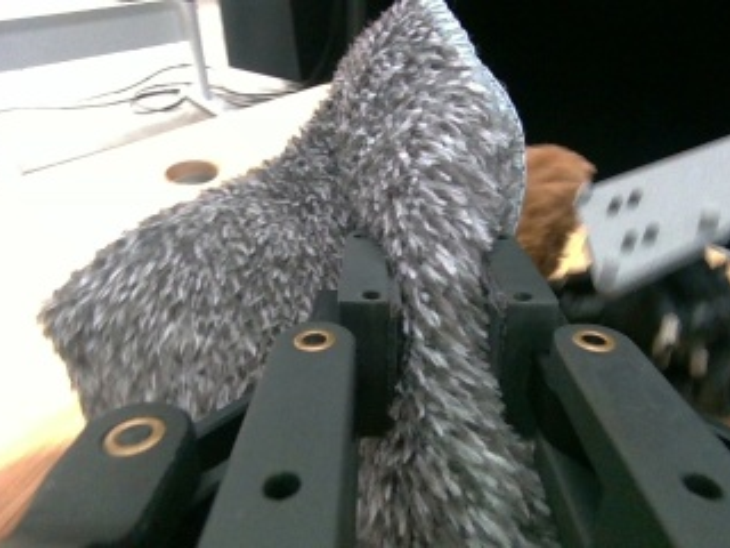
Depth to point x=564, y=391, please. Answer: approximately 2.7 inches
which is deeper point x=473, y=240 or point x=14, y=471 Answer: point x=14, y=471
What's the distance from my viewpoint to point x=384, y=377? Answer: approximately 3.4 inches
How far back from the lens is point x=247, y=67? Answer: approximately 82.1 inches
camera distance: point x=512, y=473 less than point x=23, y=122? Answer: yes
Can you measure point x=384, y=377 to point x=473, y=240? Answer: approximately 1.2 inches
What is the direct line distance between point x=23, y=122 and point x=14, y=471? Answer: approximately 79.7 inches
